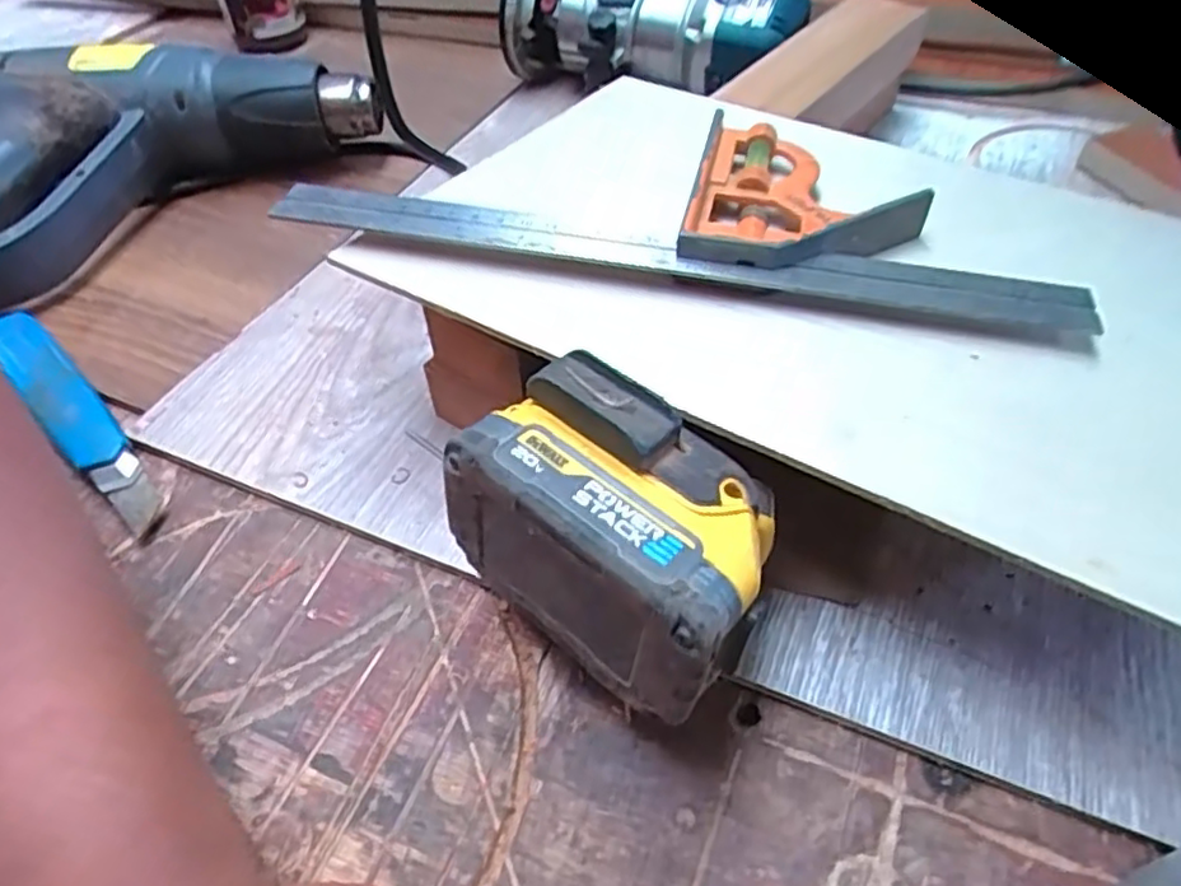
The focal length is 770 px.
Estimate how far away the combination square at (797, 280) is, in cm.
31.6
